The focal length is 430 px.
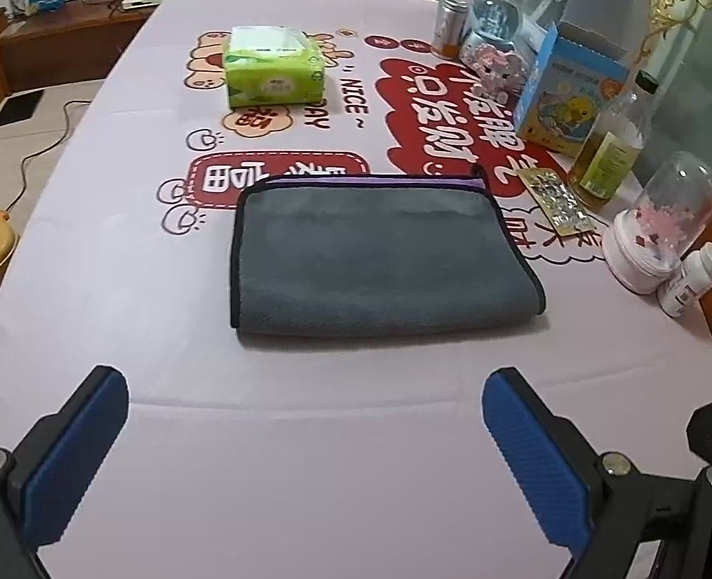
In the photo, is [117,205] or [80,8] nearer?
[117,205]

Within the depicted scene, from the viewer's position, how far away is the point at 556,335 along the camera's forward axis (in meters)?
0.407

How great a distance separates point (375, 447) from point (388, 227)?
22.0cm

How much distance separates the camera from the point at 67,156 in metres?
0.441

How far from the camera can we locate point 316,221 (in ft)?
1.392

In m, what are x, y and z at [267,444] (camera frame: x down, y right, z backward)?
(0.123, -0.067, -0.314)

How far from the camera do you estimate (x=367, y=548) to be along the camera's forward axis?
0.282 meters

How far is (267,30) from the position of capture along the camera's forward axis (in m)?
0.510

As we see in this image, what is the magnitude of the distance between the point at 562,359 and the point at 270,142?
418mm

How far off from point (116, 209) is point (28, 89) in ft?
7.143

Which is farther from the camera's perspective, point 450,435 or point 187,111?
point 187,111

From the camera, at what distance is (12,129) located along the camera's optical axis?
1.454 meters

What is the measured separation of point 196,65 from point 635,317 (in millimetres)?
730

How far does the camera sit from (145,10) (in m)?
1.447

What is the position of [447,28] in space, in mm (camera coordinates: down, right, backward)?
(-450, 176, -635)

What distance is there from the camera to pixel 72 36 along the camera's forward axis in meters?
1.443

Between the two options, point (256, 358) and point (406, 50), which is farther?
point (406, 50)

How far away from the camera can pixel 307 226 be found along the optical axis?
418 mm

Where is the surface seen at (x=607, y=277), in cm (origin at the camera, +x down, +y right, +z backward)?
(-0.7, 31.4, -46.0)

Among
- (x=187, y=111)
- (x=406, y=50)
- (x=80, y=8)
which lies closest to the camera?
(x=187, y=111)

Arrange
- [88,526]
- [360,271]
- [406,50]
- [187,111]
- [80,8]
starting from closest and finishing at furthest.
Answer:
1. [88,526]
2. [360,271]
3. [187,111]
4. [406,50]
5. [80,8]

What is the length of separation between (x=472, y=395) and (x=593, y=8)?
633 mm

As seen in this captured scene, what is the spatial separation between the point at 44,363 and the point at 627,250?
63.3 centimetres
